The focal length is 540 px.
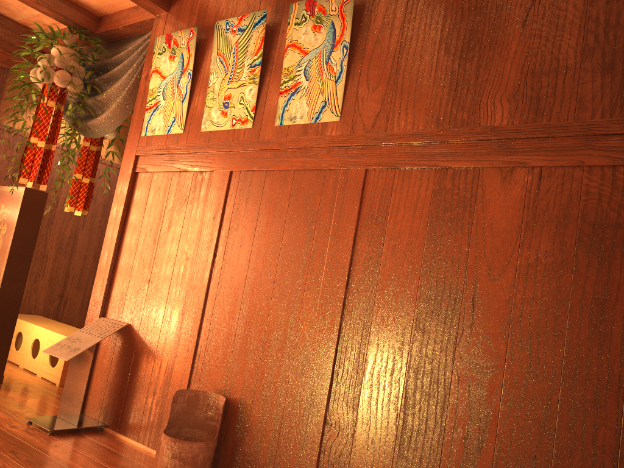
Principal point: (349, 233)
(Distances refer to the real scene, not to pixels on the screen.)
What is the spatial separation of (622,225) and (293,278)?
129 centimetres

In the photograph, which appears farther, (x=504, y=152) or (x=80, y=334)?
(x=80, y=334)

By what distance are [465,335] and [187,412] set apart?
1.34 metres

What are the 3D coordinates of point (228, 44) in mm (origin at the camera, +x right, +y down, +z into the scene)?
(-635, -992, 2815)

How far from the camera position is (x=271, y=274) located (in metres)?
2.41

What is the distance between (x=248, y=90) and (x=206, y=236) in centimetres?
76

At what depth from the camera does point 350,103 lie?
2.32m

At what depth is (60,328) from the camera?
161 inches

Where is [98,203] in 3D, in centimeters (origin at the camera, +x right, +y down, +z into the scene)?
(-258, -32, 552)

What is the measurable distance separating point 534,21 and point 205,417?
212cm

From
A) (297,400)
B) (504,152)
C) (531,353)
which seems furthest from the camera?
(297,400)

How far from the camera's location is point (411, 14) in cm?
224

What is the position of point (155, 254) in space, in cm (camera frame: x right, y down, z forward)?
(-105, 11, 290)

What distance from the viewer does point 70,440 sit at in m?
2.57

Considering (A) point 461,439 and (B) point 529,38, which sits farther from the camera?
(B) point 529,38

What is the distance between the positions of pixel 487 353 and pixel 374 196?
2.49ft

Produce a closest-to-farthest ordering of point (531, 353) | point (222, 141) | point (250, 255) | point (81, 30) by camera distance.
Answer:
point (531, 353) → point (250, 255) → point (222, 141) → point (81, 30)

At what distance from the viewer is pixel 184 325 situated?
2.64 m

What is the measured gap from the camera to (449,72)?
2.08 meters

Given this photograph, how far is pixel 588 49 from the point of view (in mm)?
1796

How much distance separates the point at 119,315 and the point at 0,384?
1184mm

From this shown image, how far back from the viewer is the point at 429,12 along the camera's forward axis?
2189 mm

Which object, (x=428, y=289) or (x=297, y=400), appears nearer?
(x=428, y=289)
